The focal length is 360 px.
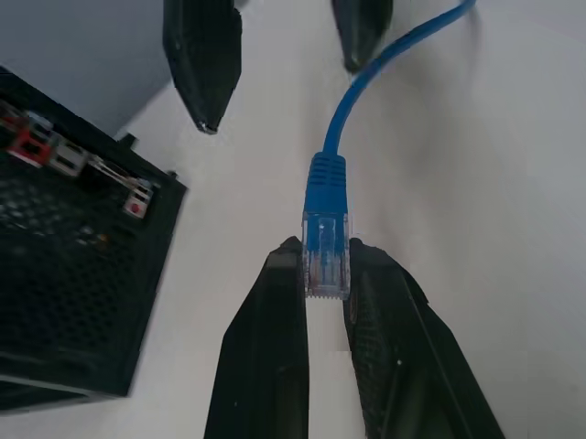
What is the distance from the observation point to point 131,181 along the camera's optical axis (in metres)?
0.292

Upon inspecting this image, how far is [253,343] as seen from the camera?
6.4cm

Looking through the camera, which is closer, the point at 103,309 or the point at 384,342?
the point at 384,342

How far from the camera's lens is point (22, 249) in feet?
0.713

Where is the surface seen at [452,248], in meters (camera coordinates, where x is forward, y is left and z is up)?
(0.143, -0.063, -0.011)

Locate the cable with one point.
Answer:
[367,74]

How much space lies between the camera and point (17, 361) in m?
0.197

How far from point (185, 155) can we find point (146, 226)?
111mm

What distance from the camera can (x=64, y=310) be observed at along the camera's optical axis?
0.737ft

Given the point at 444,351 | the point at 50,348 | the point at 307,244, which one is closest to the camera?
the point at 444,351

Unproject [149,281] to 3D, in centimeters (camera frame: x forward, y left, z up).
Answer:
(27.7, 11.0, -4.6)

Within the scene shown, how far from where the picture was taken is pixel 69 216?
0.246 m

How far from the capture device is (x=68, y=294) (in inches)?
9.03

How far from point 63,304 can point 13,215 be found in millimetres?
63

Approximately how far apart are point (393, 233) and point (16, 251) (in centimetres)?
21.8

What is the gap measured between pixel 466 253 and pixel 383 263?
0.237 feet

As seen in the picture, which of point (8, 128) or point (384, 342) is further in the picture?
point (8, 128)

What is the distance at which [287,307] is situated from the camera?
0.068 m
